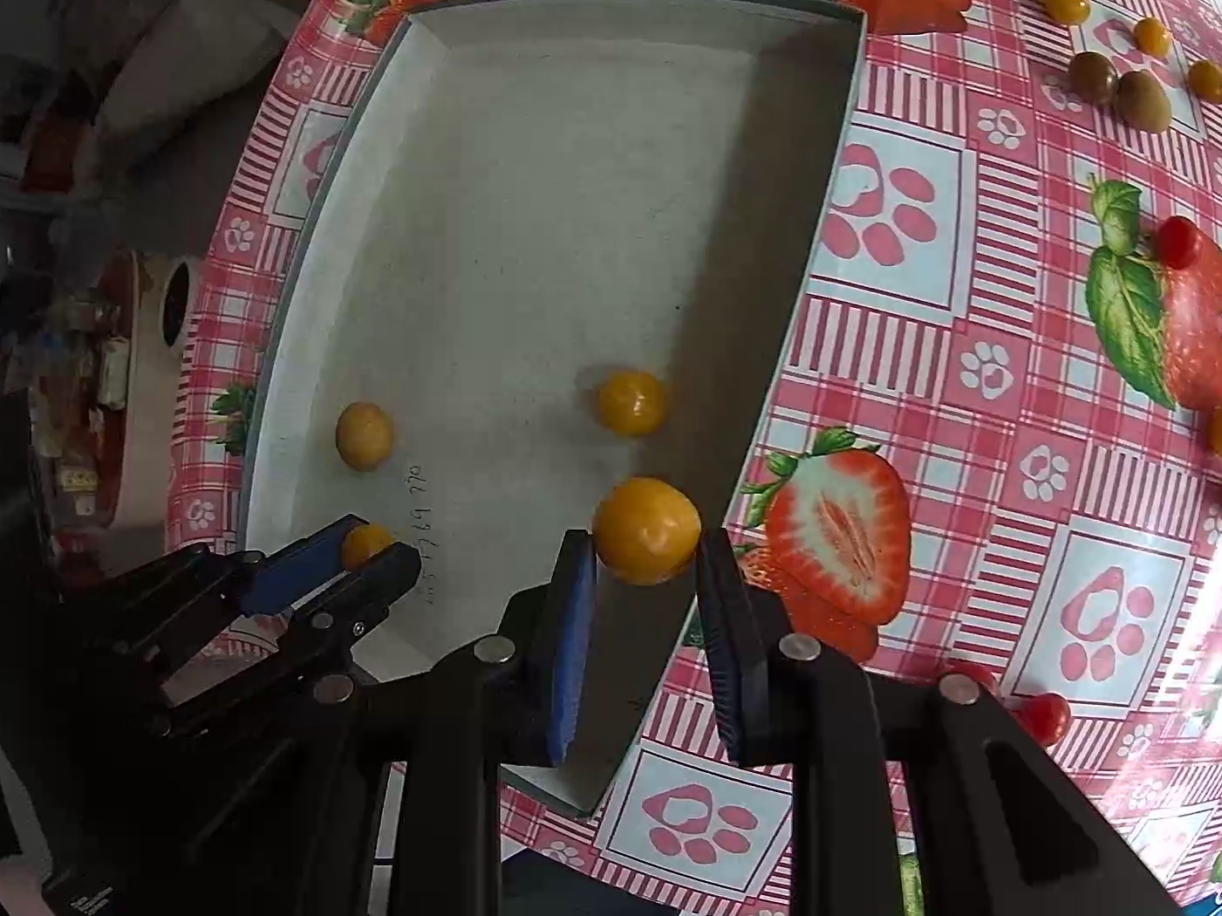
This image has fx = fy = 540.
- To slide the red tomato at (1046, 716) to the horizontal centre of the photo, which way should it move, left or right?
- Left.
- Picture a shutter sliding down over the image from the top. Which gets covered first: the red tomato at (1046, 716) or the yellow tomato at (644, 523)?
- The yellow tomato.
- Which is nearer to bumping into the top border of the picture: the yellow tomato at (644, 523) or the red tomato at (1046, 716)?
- The yellow tomato.
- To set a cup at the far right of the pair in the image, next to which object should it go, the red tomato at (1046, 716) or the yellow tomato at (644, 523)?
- The red tomato.
